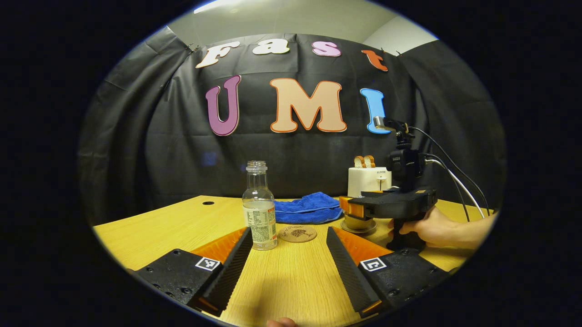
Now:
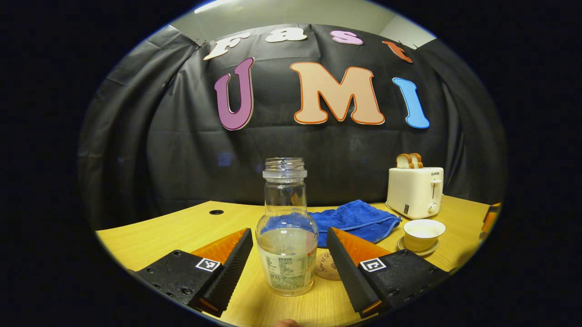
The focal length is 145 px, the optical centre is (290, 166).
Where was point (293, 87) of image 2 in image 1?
[272, 101]
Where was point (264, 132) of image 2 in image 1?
[247, 138]
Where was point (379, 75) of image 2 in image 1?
[348, 87]
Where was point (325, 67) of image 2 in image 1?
[299, 83]
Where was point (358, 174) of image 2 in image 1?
[322, 172]
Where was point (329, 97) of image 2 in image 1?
[300, 110]
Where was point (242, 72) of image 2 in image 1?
[230, 87]
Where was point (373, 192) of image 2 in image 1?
[336, 187]
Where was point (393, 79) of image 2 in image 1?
[361, 90]
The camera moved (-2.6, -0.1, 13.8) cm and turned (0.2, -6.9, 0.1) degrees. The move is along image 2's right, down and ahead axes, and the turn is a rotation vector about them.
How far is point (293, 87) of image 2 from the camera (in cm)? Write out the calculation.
Same point in image 1: (272, 101)
Lens distortion: too large to triangulate
Depth ≈ 48.6 cm
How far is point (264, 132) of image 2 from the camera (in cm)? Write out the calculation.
Same point in image 1: (247, 138)
Lens distortion: too large to triangulate
Depth ≈ 52.8 cm
